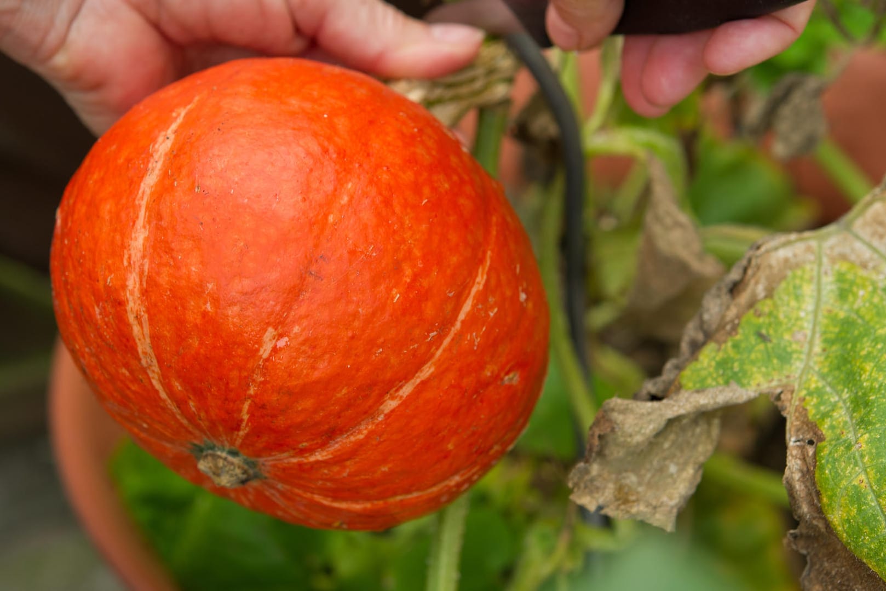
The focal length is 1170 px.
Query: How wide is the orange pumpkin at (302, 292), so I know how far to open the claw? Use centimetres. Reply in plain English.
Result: The width of the orange pumpkin at (302, 292) is 16.0 cm.
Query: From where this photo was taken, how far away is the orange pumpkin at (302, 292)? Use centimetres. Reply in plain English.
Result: From the viewpoint of this photo, the orange pumpkin at (302, 292) is 35.3 cm away.
